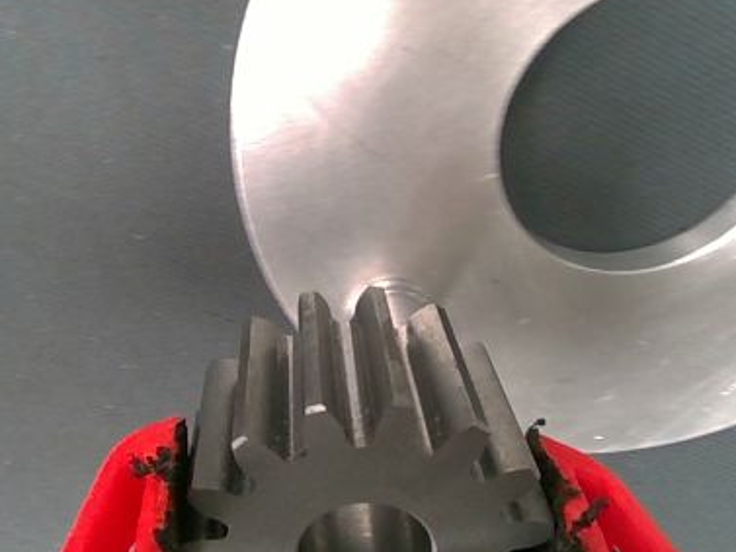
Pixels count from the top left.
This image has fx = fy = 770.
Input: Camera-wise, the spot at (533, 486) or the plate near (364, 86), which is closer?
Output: The spot at (533, 486)
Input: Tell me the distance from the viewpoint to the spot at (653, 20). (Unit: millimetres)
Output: 131 millimetres
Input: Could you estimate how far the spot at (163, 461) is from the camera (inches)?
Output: 3.1 inches
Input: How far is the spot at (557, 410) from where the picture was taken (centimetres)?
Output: 16.1 centimetres
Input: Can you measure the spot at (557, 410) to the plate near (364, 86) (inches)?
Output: 3.1 inches
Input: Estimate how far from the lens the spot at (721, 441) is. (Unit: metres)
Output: 0.179 metres
